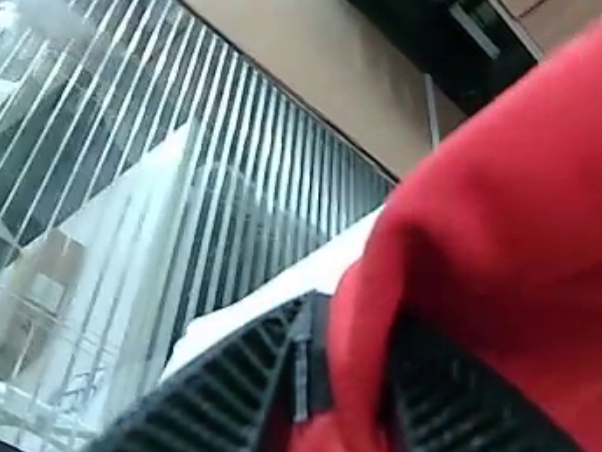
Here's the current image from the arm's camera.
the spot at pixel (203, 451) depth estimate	9.4cm
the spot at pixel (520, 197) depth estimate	10.9cm
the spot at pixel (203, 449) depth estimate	9.5cm
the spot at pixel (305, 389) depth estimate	11.6cm
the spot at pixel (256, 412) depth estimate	10.1cm
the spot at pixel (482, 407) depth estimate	9.8cm
